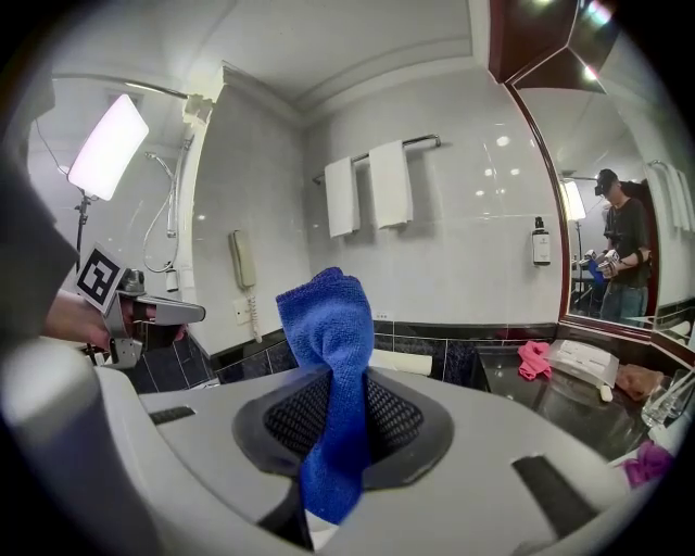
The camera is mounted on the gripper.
Please tell me whether the point at (389, 214) or the blue cloth at (327, 327) is farther from the camera.
Answer: the point at (389, 214)
How far away does the point at (333, 136) sit from the point where this was shot (centimeters)?
Answer: approx. 72.8 cm
which of the point at (392, 302) and the point at (248, 262) does the camera see from farther away
Answer: the point at (392, 302)
